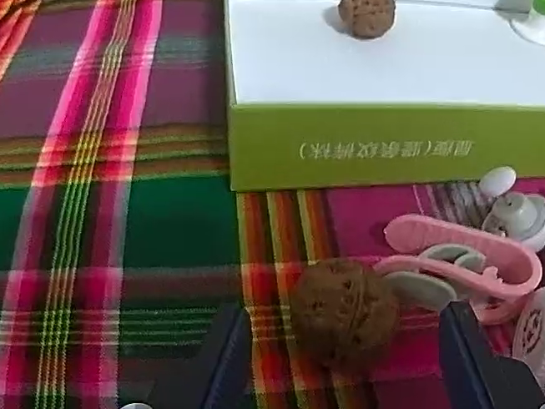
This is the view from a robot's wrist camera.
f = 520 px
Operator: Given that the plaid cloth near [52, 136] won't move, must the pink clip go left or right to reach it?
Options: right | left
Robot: left
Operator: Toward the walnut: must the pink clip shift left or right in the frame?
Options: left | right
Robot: left
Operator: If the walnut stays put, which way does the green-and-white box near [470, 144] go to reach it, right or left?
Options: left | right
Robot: left
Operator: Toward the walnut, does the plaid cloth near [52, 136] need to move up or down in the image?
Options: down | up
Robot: down
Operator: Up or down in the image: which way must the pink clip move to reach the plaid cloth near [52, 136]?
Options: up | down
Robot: up
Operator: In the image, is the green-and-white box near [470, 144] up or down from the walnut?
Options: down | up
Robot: up
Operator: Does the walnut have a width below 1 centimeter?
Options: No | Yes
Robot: No
